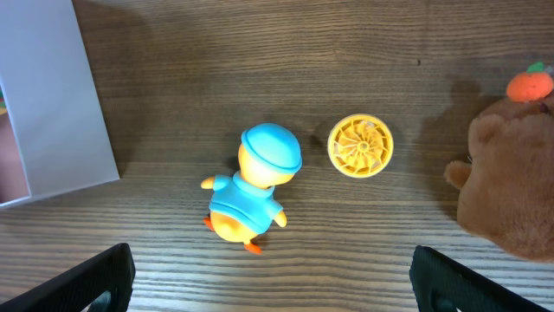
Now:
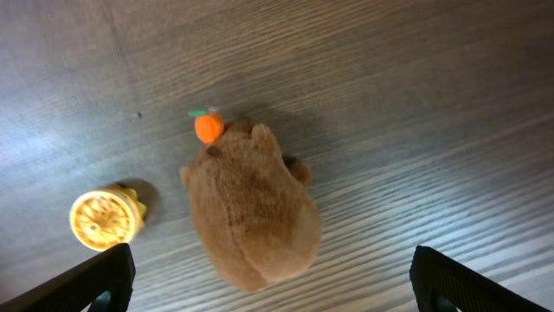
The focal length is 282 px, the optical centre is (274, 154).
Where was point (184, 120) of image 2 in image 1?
[461, 80]
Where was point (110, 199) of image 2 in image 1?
[377, 128]
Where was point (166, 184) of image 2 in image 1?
[415, 135]
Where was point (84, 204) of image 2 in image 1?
[352, 123]
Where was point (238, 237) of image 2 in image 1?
out of view
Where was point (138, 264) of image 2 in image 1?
[350, 202]
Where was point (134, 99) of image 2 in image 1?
[420, 46]
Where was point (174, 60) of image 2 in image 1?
[475, 22]
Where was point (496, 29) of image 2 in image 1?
out of view
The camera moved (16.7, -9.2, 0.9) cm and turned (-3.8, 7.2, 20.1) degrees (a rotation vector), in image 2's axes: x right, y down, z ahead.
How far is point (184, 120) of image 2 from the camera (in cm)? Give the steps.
In image 1: (461, 80)
Lens distortion: small
Without the rotation = (461, 80) rotated by (3.8, -7.2, -20.1) degrees = (381, 13)
Parallax in x = 381 - 184 = 197 px
Pixels from centre = 381 - 274 = 107 px
Depth = (focal length * move right - pixels from centre * move ahead) / parallax = (282 * 16.7 - 107 * 0.9) / 197 = (4709.4 - 96.3) / 197 = 4613.1 / 197 = 23.4 cm
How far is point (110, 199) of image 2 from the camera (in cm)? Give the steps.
In image 1: (377, 128)
Lens distortion: small
Without the rotation = (377, 128) rotated by (3.8, -7.2, -20.1) degrees = (322, 83)
Parallax in x = 322 - 110 = 212 px
Pixels from centre = 322 - 274 = 48 px
Depth = (focal length * move right - pixels from centre * move ahead) / parallax = (282 * 16.7 - 48 * 0.9) / 212 = (4709.4 - 43.2) / 212 = 4666.2 / 212 = 22.0 cm
